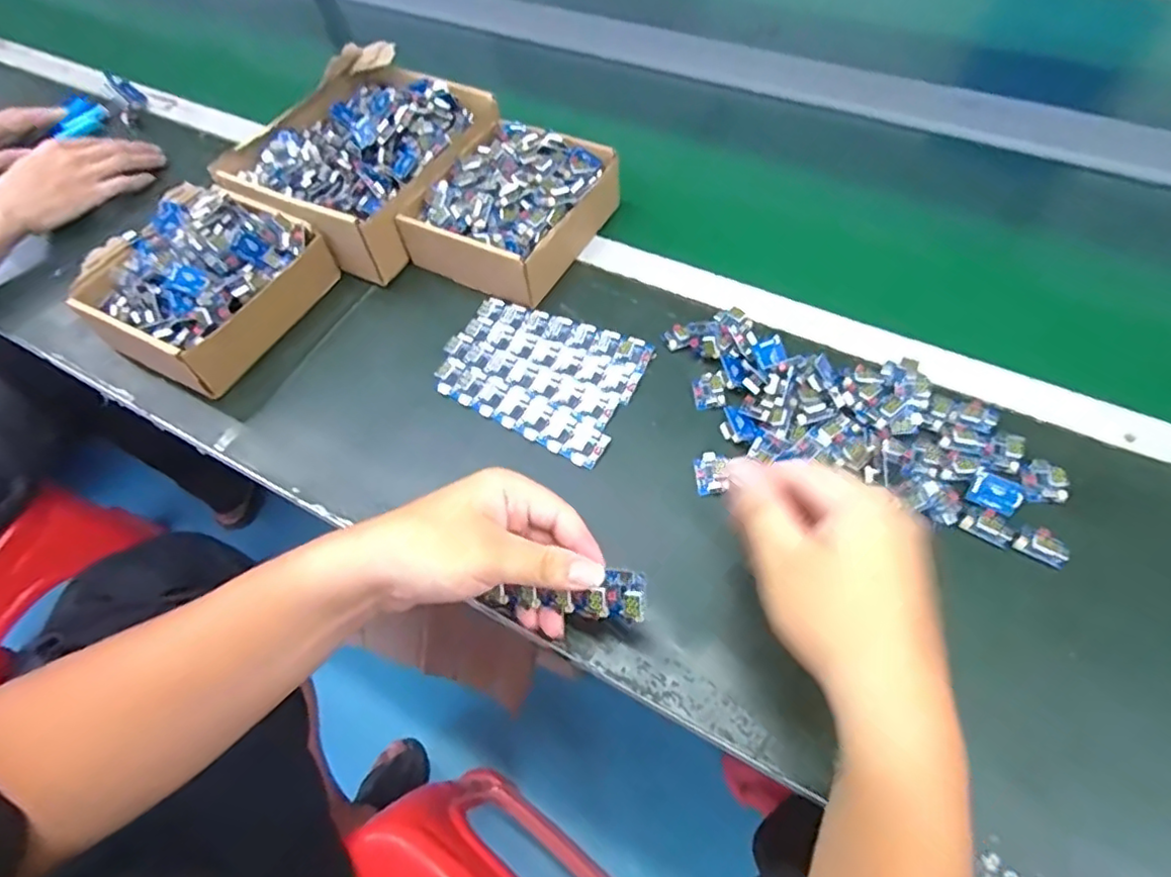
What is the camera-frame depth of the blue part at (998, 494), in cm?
41.5
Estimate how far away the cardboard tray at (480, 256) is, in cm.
56.5
